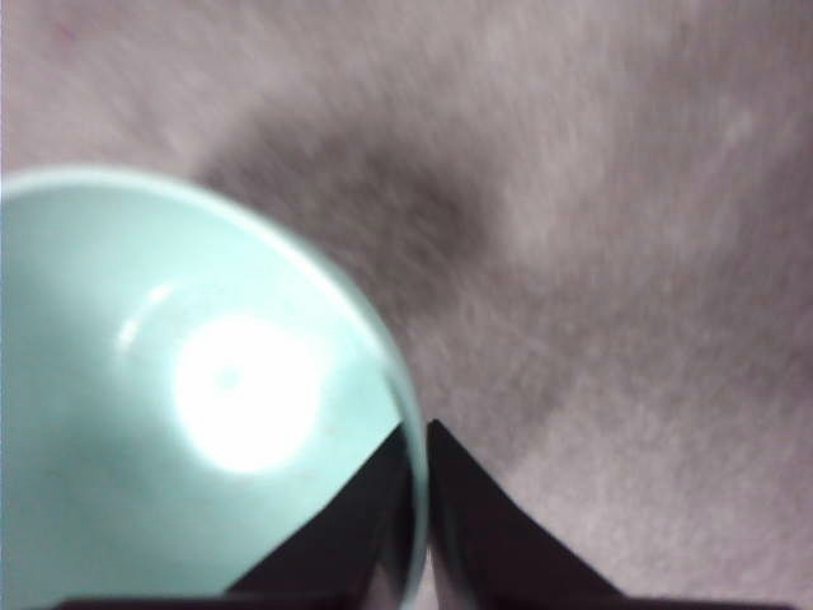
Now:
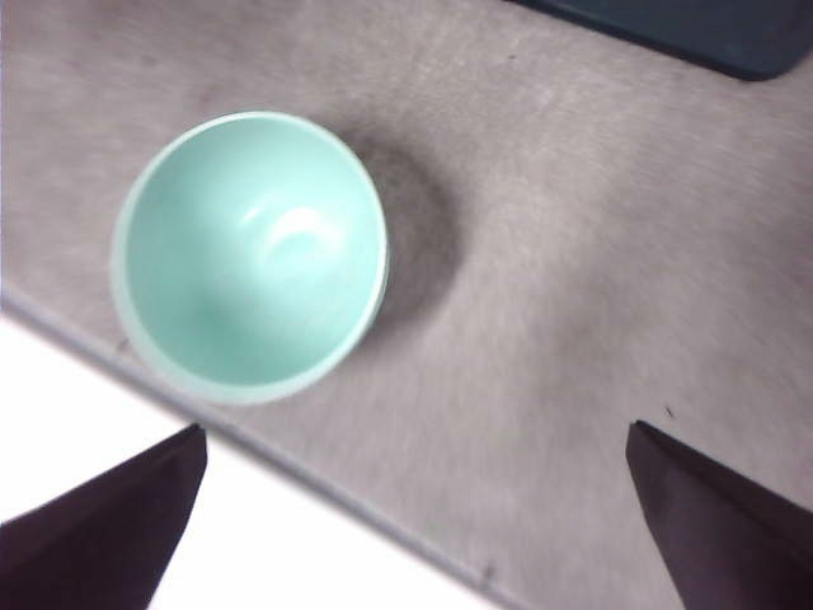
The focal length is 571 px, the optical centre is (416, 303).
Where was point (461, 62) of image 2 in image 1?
[578, 25]
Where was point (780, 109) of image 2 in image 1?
out of view
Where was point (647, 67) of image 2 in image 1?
out of view
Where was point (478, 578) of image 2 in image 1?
out of view
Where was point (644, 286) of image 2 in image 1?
out of view
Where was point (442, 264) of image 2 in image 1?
[495, 414]
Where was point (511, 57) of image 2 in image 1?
[682, 28]
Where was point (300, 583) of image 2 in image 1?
out of view
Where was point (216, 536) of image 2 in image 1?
out of view
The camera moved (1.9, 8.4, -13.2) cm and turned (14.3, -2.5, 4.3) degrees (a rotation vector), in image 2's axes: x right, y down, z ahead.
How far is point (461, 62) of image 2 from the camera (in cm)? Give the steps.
In image 1: (578, 25)
Lens distortion: small
Without the rotation = (578, 25) rotated by (-14.3, 2.5, -4.3) degrees = (576, 172)
Parallax in x = 576 - 461 = 115 px
Pixels from centre = 576 - 416 = 160 px
Depth = (focal length × move right - pixels from centre × move ahead) / parallax = (571 × 1.9 - 160 × (-13.2)) / 115 = (1084.9 - (-2112)) / 115 = 3196.9 / 115 = 27.8 cm
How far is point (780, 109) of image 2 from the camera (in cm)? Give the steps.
In image 1: out of view, so can't triangulate
Depth by eye ≈ 24.7 cm
